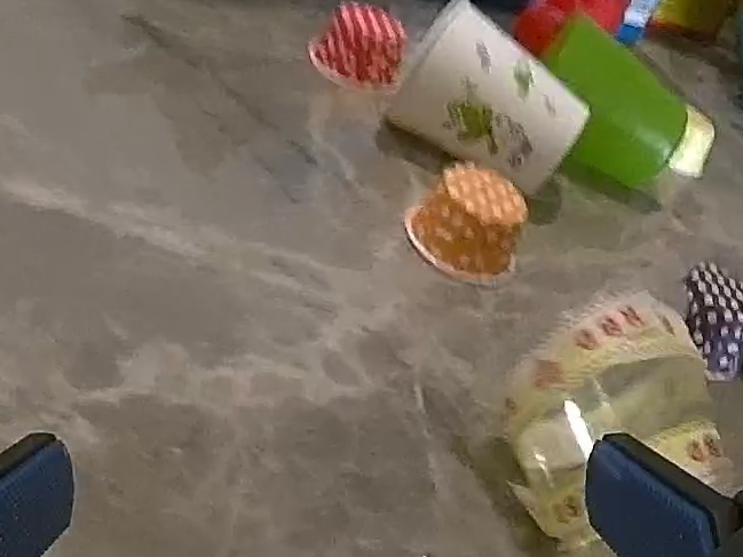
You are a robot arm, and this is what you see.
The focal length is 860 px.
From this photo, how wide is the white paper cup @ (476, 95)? roughly 59 millimetres
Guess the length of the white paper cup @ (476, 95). Somewhere around 84 millimetres.
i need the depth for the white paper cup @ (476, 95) Around 373 millimetres.
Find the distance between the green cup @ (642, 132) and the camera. Maybe 425 millimetres.
